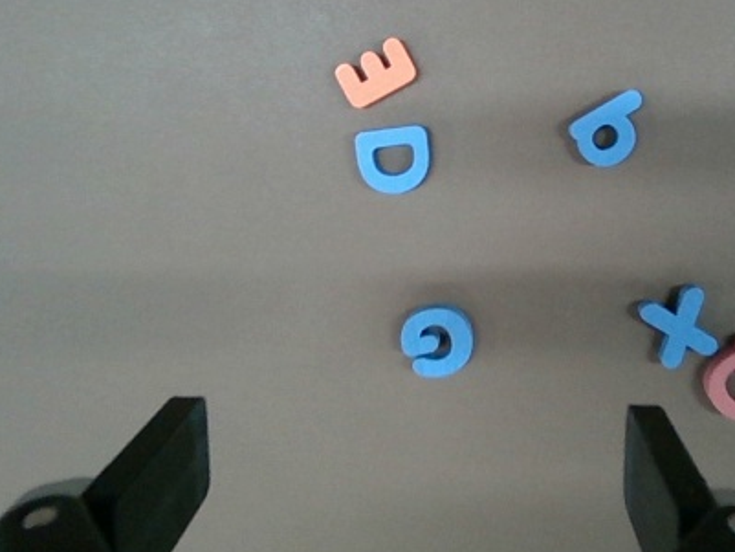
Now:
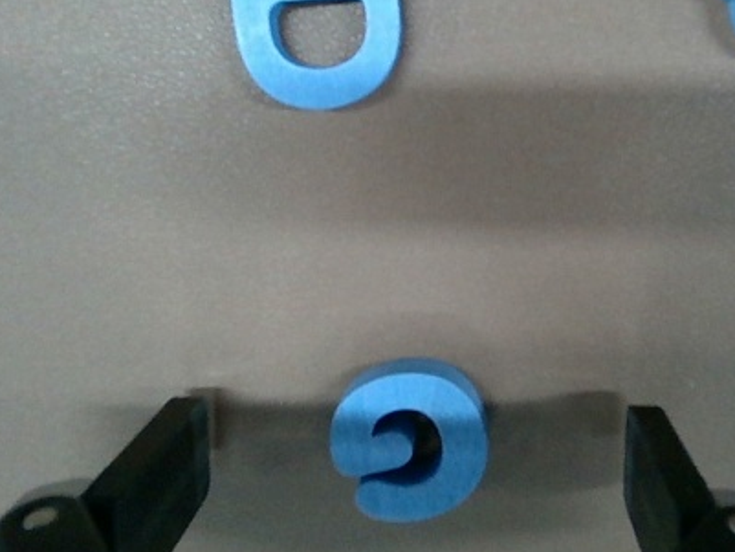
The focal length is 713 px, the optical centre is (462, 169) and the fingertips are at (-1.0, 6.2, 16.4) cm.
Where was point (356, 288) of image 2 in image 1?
[411, 271]
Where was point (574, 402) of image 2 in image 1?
[513, 322]
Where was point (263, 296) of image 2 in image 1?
[367, 274]
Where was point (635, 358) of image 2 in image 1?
[541, 302]
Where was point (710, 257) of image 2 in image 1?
[573, 256]
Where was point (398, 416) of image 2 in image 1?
[432, 329]
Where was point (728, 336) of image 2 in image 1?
[584, 293]
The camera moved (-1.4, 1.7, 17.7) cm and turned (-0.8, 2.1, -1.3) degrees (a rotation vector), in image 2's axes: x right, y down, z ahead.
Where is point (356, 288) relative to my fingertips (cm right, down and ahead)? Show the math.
In image 1: (411, 271)
Lens distortion: small
Without the rotation = (411, 271) rotated by (0.8, -2.1, 1.3) degrees = (383, 260)
Shift in y = 260 - 288 = -28 px
Pixels from centre = 260 - 169 = 91 px
Depth = (focal length · move down - pixels from centre · move ahead) / shift = (713 · 1.7 - 91 · 17.7) / (-28) = (1212.1 - 1610.7) / (-28) = -398.6 / (-28) = 14.2 cm
Right of the camera = (x - centre x) · depth / focal length = (356 - 462) · 14.2 / 713 = -2.1 cm
Down from the camera = (y - centre y) · depth / focal length = (288 - 169) · 14.2 / 713 = 2.4 cm
Offset = (right, down, depth) - fingertips = (-2.1, 2.4, 14.2) - (-1.0, 6.2, 16.4) = (-1.1, -3.8, -2.2) cm
Between the fingers? no
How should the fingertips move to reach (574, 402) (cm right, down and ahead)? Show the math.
In image 1: (513, 322)
Lens distortion: small
Without the rotation = (513, 322) rotated by (0.8, -2.1, 1.3) degrees = (483, 312)
Shift in x = 483 - 574 = -91 px
Pixels from centre = 483 - 462 = 21 px
Depth = (focal length · move right - pixels from centre · move ahead) / shift = (713 · (-1.4) - 21 · 17.7) / (-91) = (-998.2 - 371.7) / (-91) = -1369.9 / (-91) = 15.1 cm
Right of the camera = (x - centre x) · depth / focal length = (574 - 462) · 15.1 / 713 = 2.4 cm
Down from the camera = (y - centre y) · depth / focal length = (402 - 169) · 15.1 / 713 = 4.9 cm
Offset = (right, down, depth) - fingertips = (2.4, 4.9, 15.1) - (-1.0, 6.2, 16.4) = (3.4, -1.3, -1.3) cm
Between the fingers? maybe
